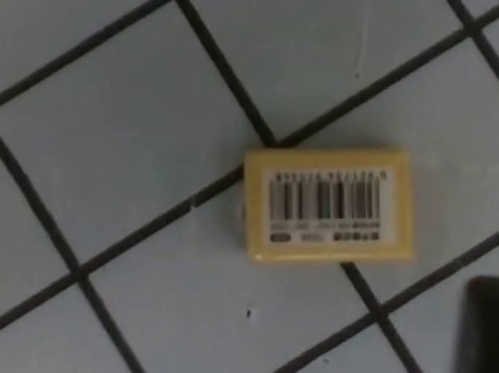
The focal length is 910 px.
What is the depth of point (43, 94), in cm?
20.3
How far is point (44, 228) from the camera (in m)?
0.201
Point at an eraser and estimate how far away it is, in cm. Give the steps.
Pixel: (319, 205)
Opposite edges: (246, 206), (410, 203)
Size in the image = √((410 − 246)² + (206 − 203)²) = 164 px
Real size ≈ 3.4 cm
Distance = focal length × real size / size in the image = 910 × 3.4 / 164 = 18.9 cm
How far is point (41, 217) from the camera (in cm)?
20.1
